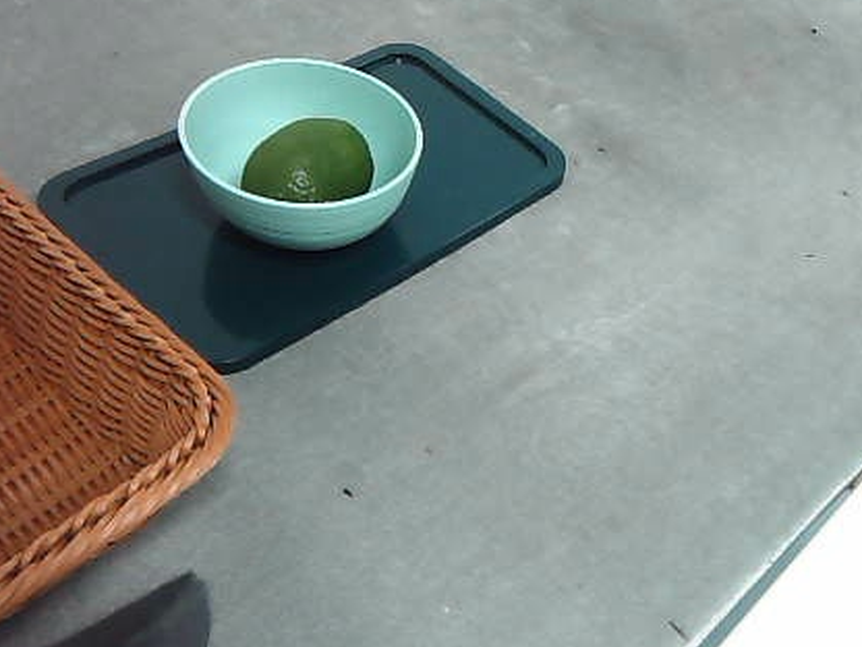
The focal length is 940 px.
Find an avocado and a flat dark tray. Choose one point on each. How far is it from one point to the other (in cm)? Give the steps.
Avocado: pixel (307, 160), depth ≈ 49.0 cm
Flat dark tray: pixel (442, 183), depth ≈ 56.0 cm
Gap in the image plane ≈ 6.1 cm
Depth gap = 56.0 − 49.0 = 7.0 cm
Total distance = √(gap in the image plane² + depth gap²) = √(6.1² + 7.0²) = 9.3 cm
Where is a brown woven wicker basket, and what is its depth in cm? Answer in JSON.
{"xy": [71, 430], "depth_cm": 40.9}
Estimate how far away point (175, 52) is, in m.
0.600
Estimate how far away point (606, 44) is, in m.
0.689
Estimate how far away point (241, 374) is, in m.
0.454
